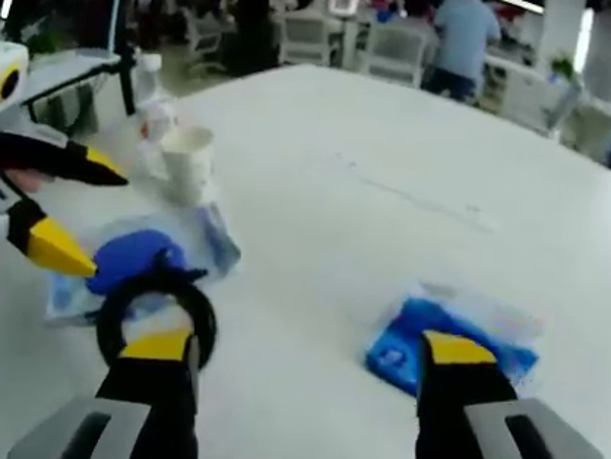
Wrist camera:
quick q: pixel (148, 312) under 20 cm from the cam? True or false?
False
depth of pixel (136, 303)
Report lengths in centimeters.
24.8 cm
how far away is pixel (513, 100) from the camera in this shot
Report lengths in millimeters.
2209 mm
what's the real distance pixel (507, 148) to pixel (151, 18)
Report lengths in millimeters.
5774 mm
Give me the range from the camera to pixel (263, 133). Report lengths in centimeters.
53.7 cm
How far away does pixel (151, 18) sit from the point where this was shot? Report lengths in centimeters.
396.3 cm
